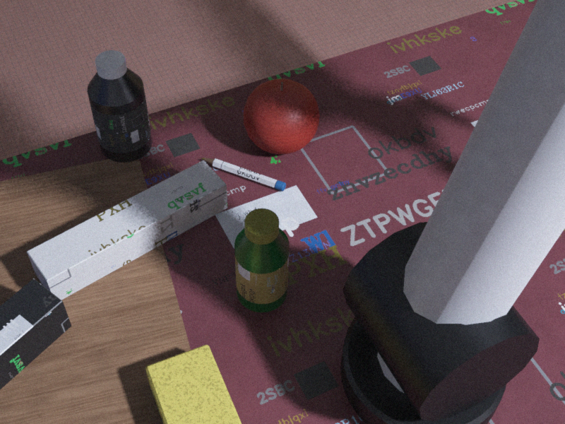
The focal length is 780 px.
Give me a length estimate for the box at pixel [128, 230]. I need it in inches. about 8.0 inches
I'm wondering whether the box at pixel [128, 230] is less wide than 1 inch. (Y/N) N
What's the length of the vector from the pencil at pixel [246, 174] to the bottle at pixel [119, 109]? I need it in inches. about 5.9 inches
For a two-finger grasp, how wide is the bottle at pixel [119, 109]? I need it in inches. about 2.2 inches
